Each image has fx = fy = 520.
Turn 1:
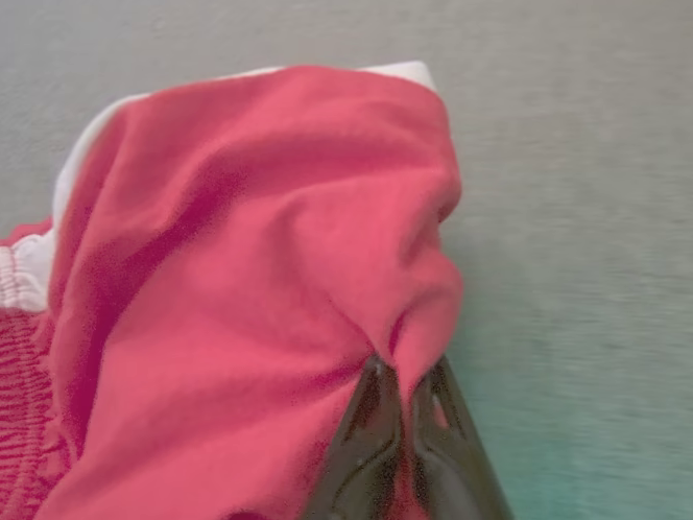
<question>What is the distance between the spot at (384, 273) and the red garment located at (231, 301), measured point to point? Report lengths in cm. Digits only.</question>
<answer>3.6</answer>
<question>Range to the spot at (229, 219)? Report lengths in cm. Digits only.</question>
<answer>11.5</answer>
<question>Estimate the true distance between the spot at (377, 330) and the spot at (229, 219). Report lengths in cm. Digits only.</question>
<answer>4.4</answer>
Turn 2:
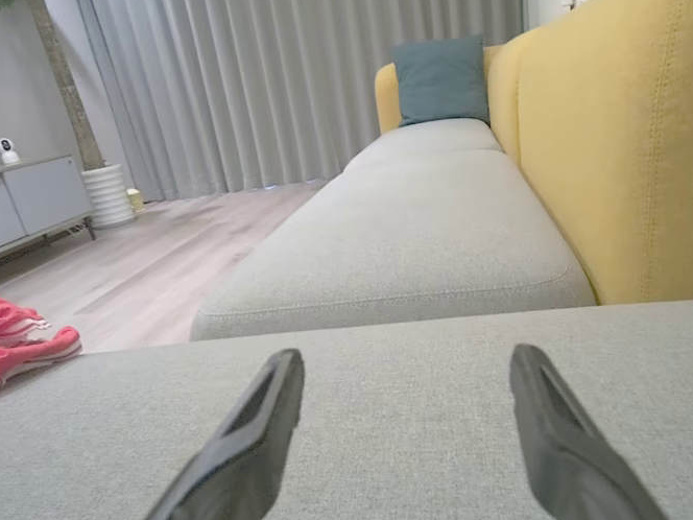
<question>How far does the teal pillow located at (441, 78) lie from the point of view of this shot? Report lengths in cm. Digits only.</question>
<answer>267.6</answer>
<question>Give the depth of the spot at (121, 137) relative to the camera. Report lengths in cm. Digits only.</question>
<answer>415.9</answer>
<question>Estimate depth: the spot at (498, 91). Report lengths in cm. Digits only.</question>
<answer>205.6</answer>
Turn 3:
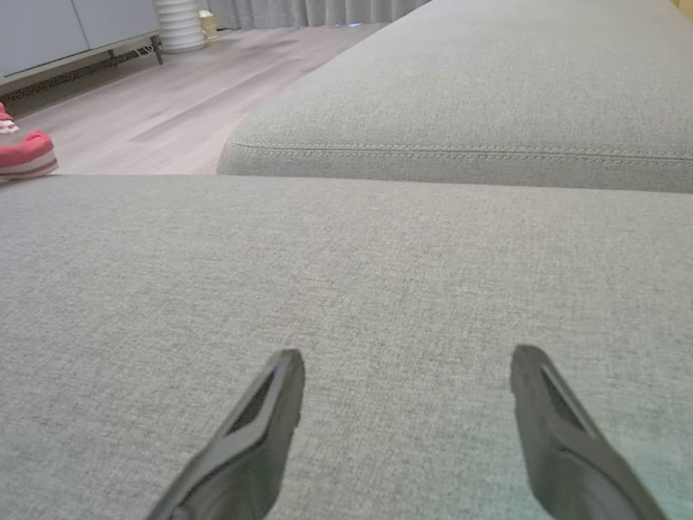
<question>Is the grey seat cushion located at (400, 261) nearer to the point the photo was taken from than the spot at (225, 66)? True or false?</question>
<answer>True.</answer>
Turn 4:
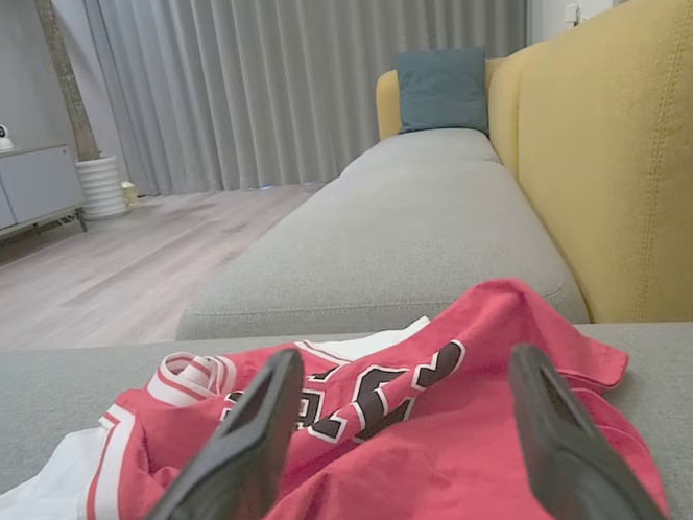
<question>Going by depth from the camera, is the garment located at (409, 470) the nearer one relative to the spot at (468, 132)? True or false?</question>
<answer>True.</answer>
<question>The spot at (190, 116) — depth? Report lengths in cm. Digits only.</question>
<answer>398.3</answer>
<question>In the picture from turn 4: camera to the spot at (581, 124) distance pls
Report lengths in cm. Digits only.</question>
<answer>72.3</answer>
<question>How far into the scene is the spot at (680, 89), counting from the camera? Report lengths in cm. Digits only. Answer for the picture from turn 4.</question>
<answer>47.5</answer>
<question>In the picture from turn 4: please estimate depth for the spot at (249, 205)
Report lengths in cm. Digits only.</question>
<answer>338.4</answer>
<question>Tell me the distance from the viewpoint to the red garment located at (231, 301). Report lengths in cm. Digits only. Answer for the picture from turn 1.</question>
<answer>11.0</answer>
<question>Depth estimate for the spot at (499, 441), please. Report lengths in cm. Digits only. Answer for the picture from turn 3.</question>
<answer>11.9</answer>
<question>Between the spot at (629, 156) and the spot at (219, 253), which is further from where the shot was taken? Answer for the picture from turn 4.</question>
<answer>spot at (219, 253)</answer>
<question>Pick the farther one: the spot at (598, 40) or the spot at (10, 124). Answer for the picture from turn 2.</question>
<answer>spot at (10, 124)</answer>
